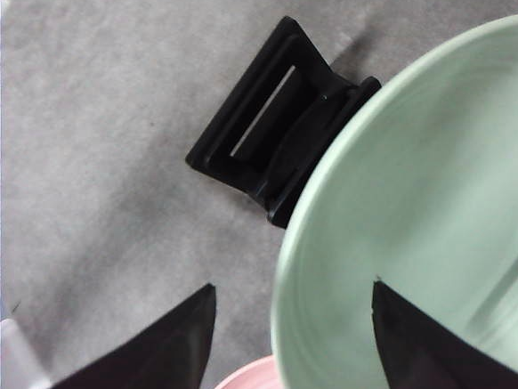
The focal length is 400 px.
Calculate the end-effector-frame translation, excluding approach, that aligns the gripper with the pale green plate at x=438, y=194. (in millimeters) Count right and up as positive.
[66, 8]
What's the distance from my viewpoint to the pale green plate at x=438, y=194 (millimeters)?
184
